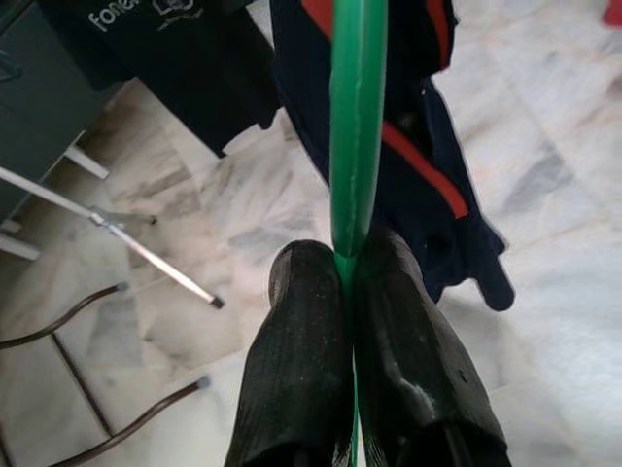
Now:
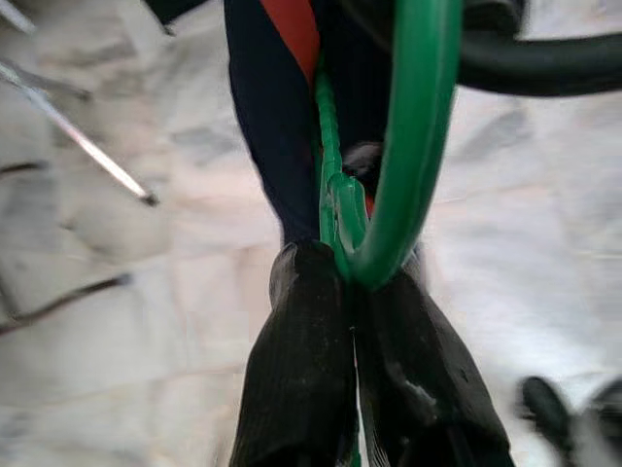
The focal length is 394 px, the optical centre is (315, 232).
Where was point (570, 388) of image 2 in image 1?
out of view
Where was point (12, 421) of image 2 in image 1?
out of view
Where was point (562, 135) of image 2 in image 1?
[604, 170]
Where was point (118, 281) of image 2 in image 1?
[197, 385]
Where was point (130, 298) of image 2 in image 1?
[209, 400]
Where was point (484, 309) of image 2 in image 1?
[571, 363]
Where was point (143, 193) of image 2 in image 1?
[210, 297]
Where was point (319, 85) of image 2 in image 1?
moved
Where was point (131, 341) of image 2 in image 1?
[215, 445]
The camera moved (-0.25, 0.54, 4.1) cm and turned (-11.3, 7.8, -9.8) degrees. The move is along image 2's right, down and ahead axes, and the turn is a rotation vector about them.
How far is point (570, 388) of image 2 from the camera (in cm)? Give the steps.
Same point in image 1: out of view, so can't triangulate
Depth ~ 72.6 cm
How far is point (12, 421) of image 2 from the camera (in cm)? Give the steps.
Same point in image 1: out of view, so can't triangulate
Depth ~ 90.6 cm
